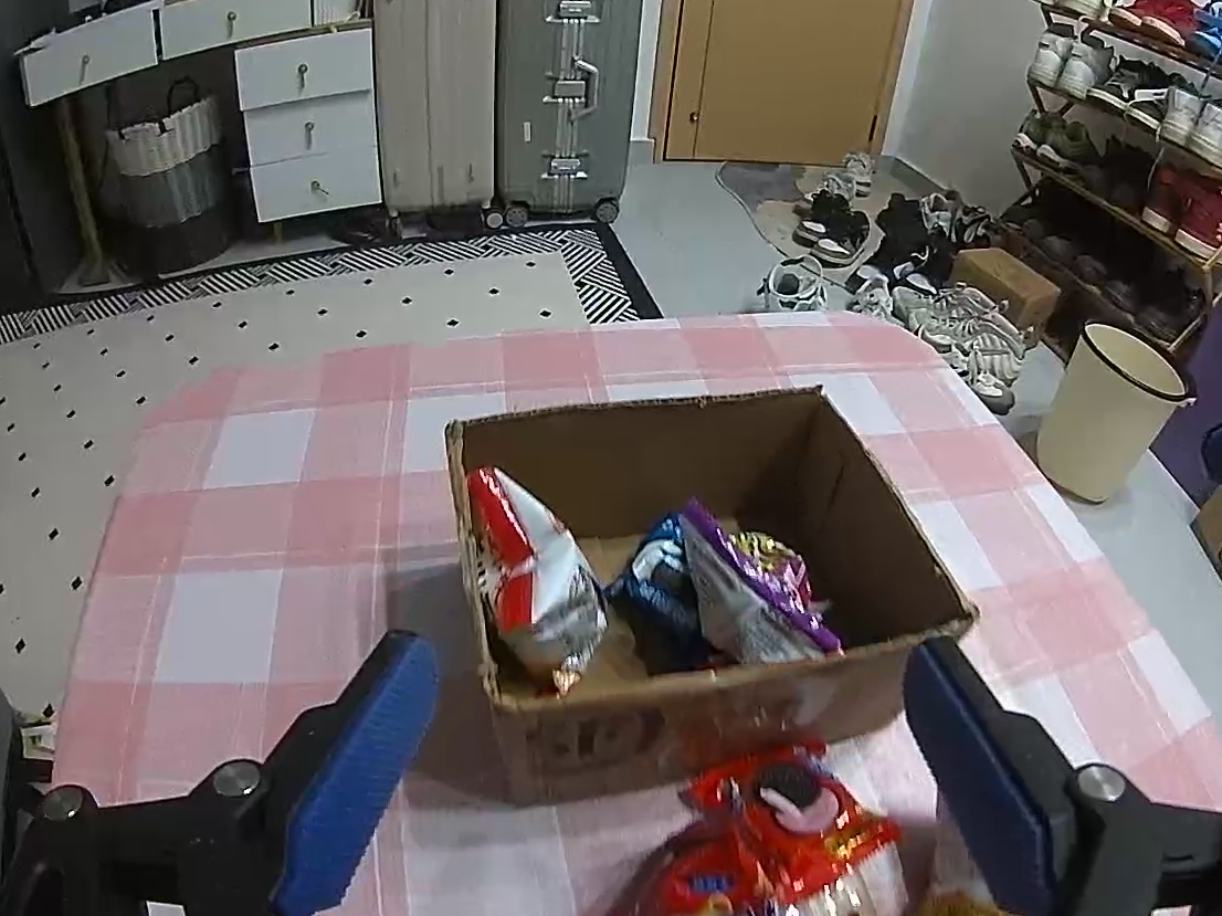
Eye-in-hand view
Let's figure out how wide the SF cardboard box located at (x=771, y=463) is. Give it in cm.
about 20.1 cm
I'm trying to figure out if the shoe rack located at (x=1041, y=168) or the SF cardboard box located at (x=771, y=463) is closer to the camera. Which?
the SF cardboard box
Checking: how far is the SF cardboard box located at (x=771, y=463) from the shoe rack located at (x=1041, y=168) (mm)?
about 1754 mm
